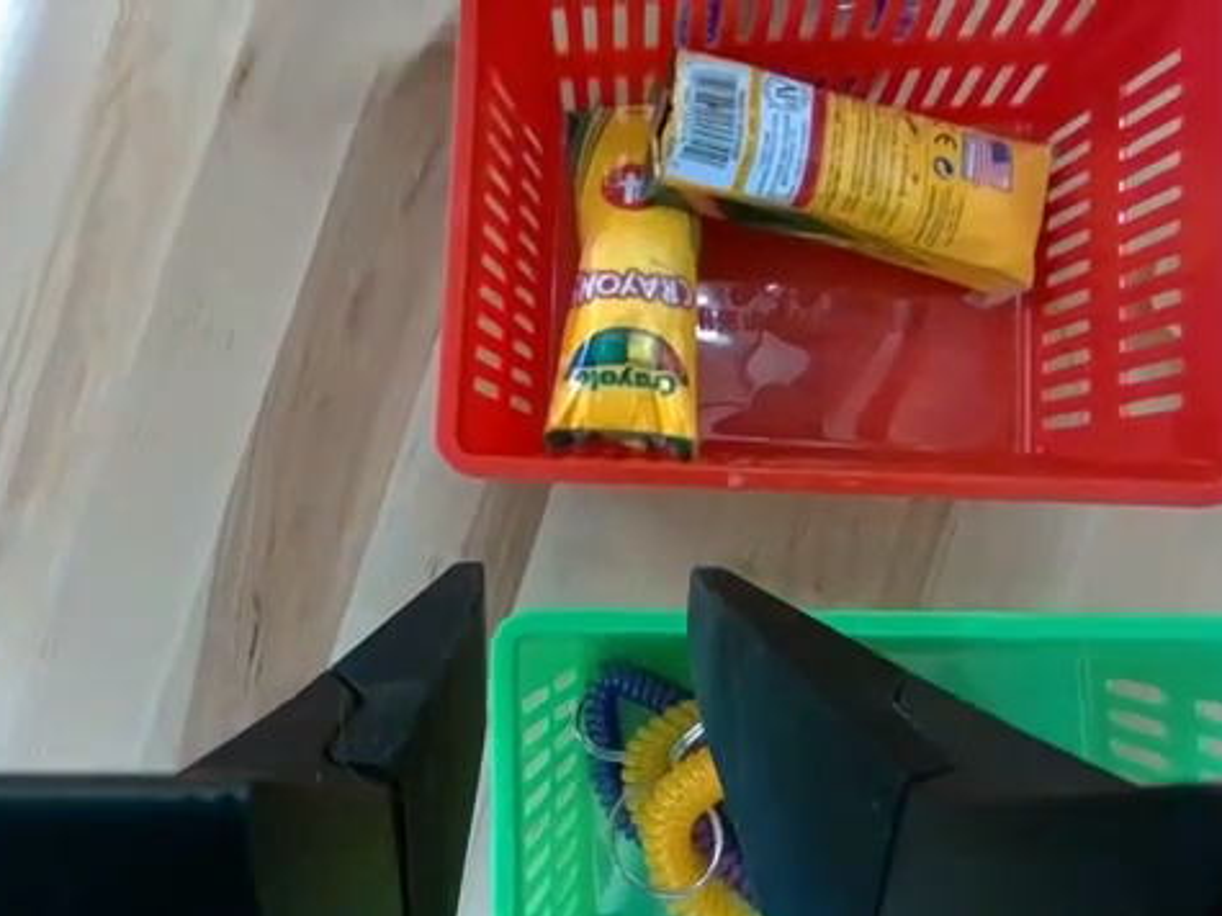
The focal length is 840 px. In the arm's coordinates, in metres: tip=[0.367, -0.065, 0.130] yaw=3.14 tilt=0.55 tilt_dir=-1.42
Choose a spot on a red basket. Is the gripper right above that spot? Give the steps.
Red basket: pixel (1071, 394)
Going straight down, the gripper lands at: (585, 621)
Offset right in the image ≈ 0.114 m
Offset up in the image ≈ 0.051 m
Image right, in the arm's axes = (cos(yaw), sin(yaw)) = (cos(3.14), sin(3.14)) = (-1.000, 0.002)
Image up, in the arm's axes = (-sin(yaw), cos(yaw)) = (-0.002, -1.000)
Move = offset right · image right + offset up · image up = 0.114 · (-1.000, 0.002) + 0.051 · (-0.002, -1.000) = (-0.114, -0.051) m
New position = tip + move = (0.367, -0.065) + (-0.114, -0.051) = (0.253, -0.116) m
Distance to move = √((-0.114)² + (-0.051)²) = 0.125 m
Lined up (within 0.02 m)? 0.125 ≥ 0.02, so no
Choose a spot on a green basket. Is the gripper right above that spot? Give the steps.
Green basket: pixel (1174, 696)
Going straight down, the gripper lands at: (585, 621)
Offset right in the image ≈ 0.124 m
Offset up in the image ≈ -0.016 m
Image right, in the arm's axes = (cos(yaw), sin(yaw)) = (cos(3.14), sin(3.14)) = (-1.000, 0.002)
Image up, in the arm's axes = (-sin(yaw), cos(yaw)) = (-0.002, -1.000)
Move = offset right · image right + offset up · image up = 0.124 · (-1.000, 0.002) + (-0.016) · (-0.002, -1.000) = (-0.124, 0.016) m
New position = tip + move = (0.367, -0.065) + (-0.124, 0.016) = (0.243, -0.049) m
Distance to move = √((-0.124)² + 0.016²) = 0.125 m
Lined up (within 0.02 m)? 0.125 ≥ 0.02, so no
